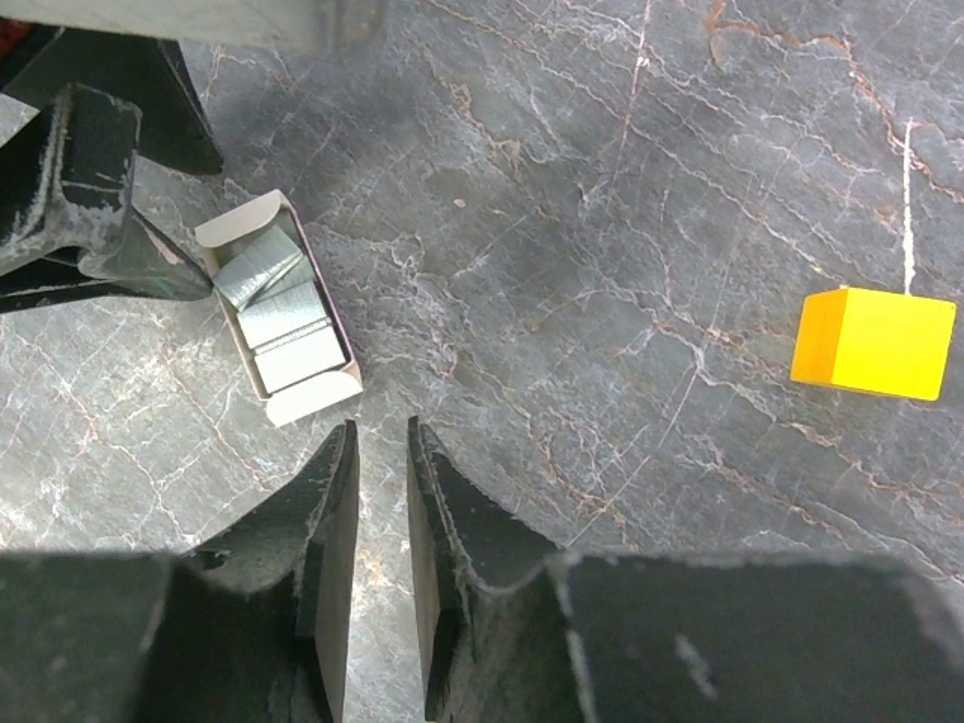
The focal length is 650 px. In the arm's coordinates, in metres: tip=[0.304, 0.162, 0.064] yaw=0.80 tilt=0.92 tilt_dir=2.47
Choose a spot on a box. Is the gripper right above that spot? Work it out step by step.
Box: pixel (323, 390)
Going straight down, the gripper lands at: (406, 420)
Offset right in the picture ≈ -0.024 m
Offset up in the picture ≈ 0.010 m
Picture right, in the arm's axes = (cos(yaw), sin(yaw)) = (cos(0.80), sin(0.80)) = (0.697, 0.717)
Picture up, in the arm's axes = (-sin(yaw), cos(yaw)) = (-0.717, 0.697)
Move = offset right × picture right + offset up × picture up = -0.024 × (0.697, 0.717) + 0.010 × (-0.717, 0.697) = (-0.024, -0.010) m
Goal = tip + move = (0.304, 0.162) + (-0.024, -0.010) = (0.280, 0.152) m
Length of the move = √((-0.024)² + (-0.010)²) = 0.026 m
Lined up (within 0.02 m)? 0.026 ≥ 0.02, so no
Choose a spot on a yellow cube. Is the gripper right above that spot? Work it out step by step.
Yellow cube: pixel (872, 345)
Going straight down, the gripper lands at: (406, 420)
Offset right in the picture ≈ 0.121 m
Offset up in the picture ≈ 0.022 m
Picture right, in the arm's axes = (cos(yaw), sin(yaw)) = (cos(0.80), sin(0.80)) = (0.697, 0.717)
Picture up, in the arm's axes = (-sin(yaw), cos(yaw)) = (-0.717, 0.697)
Move = offset right × picture right + offset up × picture up = 0.121 × (0.697, 0.717) + 0.022 × (-0.717, 0.697) = (0.069, 0.102) m
Goal = tip + move = (0.304, 0.162) + (0.069, 0.102) = (0.373, 0.264) m
Length of the move = √(0.069² + 0.102²) = 0.123 m
Lined up (within 0.02 m)? 0.123 ≥ 0.02, so no
